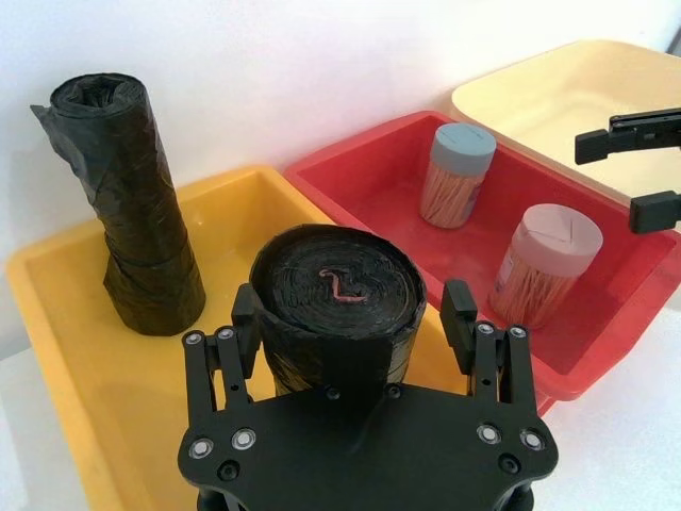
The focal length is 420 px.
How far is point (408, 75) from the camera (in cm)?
38.2
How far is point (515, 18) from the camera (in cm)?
43.7
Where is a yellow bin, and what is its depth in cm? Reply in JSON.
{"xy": [114, 378], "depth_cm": 26.3}
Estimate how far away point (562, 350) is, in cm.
29.8
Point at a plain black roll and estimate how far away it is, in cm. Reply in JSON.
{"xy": [342, 295], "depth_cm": 11.9}
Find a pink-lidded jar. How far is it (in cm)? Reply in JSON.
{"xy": [557, 240], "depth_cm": 25.9}
